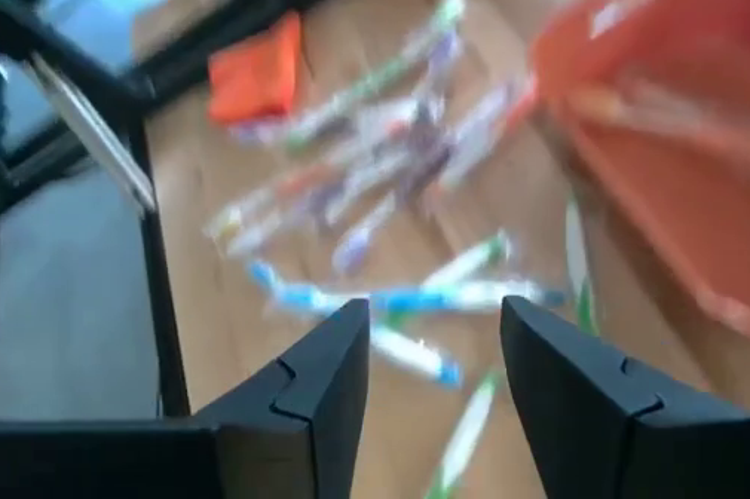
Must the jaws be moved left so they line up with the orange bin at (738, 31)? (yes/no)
No
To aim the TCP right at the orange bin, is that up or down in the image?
Up
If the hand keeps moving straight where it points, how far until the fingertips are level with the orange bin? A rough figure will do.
22 centimetres
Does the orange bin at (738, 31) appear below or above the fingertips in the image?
Above
